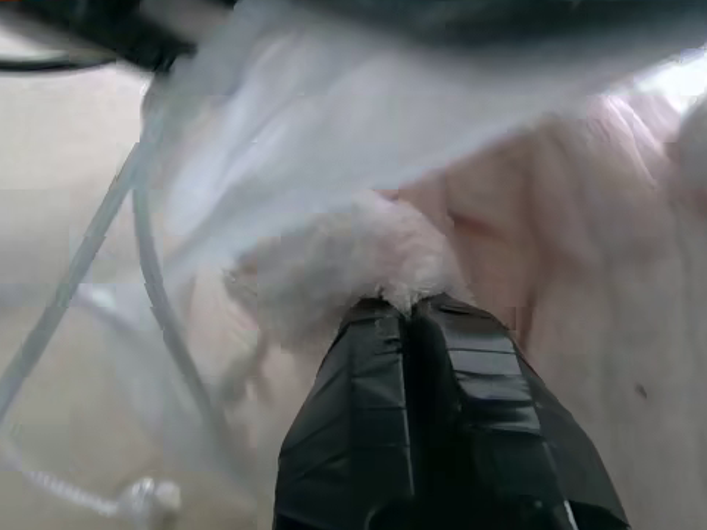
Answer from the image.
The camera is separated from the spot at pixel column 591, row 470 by 5.8 centimeters.
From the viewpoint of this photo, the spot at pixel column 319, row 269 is 9.0 centimeters away.
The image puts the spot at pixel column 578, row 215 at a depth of 9.9 centimeters.
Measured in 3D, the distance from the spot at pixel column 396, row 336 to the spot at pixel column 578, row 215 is 4.5 centimeters.
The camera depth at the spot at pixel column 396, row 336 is 7.3 centimeters.
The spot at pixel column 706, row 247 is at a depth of 9.1 centimeters.
